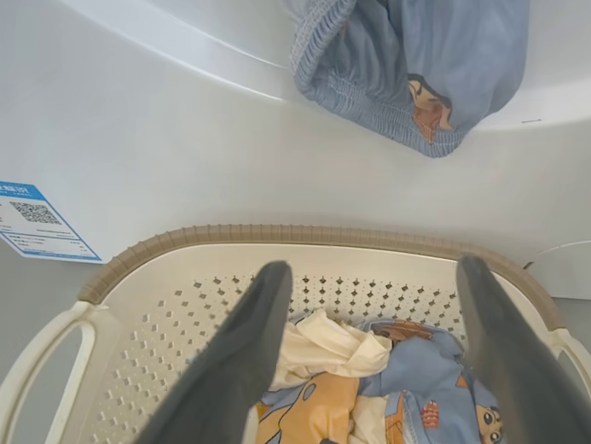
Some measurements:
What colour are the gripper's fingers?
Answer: The gripper's fingers are dark grey.
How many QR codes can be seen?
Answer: There is one QR code.
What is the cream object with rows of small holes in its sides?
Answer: It is a plastic laundry basket.
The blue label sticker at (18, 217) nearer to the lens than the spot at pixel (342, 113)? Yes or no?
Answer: no
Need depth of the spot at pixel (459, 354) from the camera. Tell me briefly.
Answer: Its depth is about 316 millimetres.
